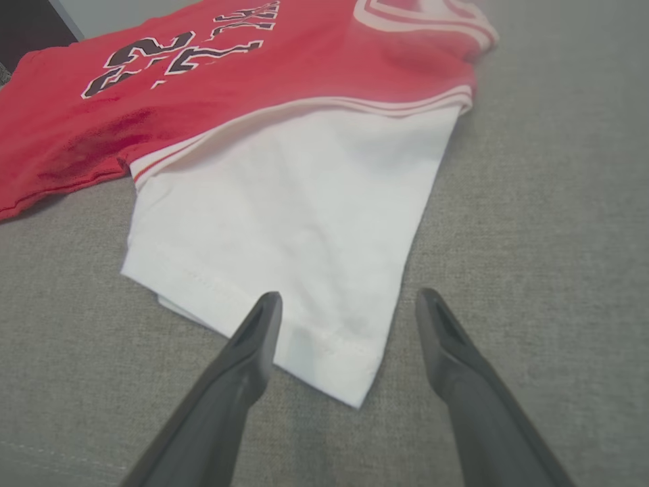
Which one's further back, point (103, 214) or point (82, 439)? Tell me briefly.
That's point (103, 214).

In terms of distance to the camera, which is greater: point (30, 240) or point (105, 285)? Tell me briefly.
My answer is point (30, 240).

what depth is point (335, 387) at
Tell me briefly.
104 mm.

Which object, point (272, 295) or point (48, 90), has more distance to the camera? Tell me briefly.
That's point (48, 90).

How far off is point (335, 387) from point (30, 240)? Tell me briefly.
About 173 mm apart.

